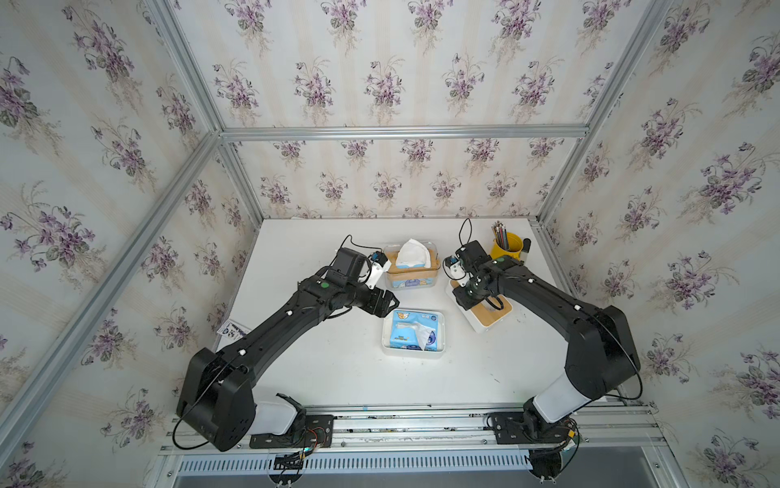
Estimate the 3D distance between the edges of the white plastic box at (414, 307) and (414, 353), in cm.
13.1
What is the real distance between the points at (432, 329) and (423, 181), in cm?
57.7
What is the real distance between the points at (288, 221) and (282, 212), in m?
0.042
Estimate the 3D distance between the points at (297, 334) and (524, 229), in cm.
101.3
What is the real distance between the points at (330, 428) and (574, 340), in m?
0.608
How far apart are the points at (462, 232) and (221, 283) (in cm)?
80.7
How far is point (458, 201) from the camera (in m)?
1.219
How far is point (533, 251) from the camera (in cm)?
110.5
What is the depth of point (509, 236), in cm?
102.2
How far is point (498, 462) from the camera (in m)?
0.710
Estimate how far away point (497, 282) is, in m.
0.624
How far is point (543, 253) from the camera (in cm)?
111.5
